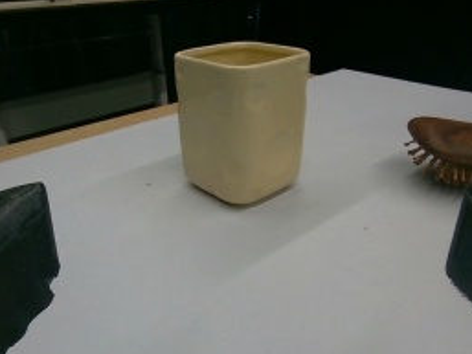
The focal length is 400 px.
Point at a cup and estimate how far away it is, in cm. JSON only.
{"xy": [241, 79], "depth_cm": 25.9}
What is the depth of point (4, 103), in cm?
152.1
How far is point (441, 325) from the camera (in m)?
0.21
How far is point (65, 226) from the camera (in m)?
0.30
